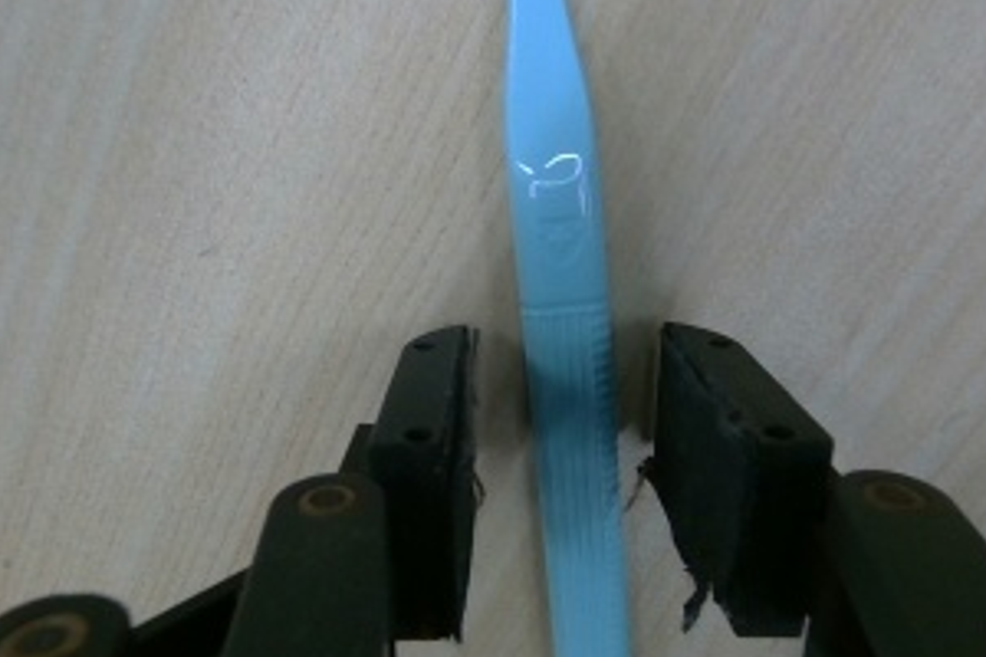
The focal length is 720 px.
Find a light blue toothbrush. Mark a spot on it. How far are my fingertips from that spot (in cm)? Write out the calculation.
Where the fingertips would meet: pixel (570, 379), depth ≈ 11.4 cm
Light blue toothbrush: pixel (550, 146), depth ≈ 9.5 cm
Ahead = object depth − fingertip depth = 9.5 − 11.4 = -1.9 cm
Right of the fingertips ≈ -0.4 cm
Down from the fingertips ≈ -3.2 cm
Total distance = √(ahead² + right² + down²) = √((-1.9)² + (-0.4)² + (-3.2)²) = 3.7 cm
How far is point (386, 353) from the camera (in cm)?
11.0
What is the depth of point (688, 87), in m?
0.10
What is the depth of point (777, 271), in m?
0.11
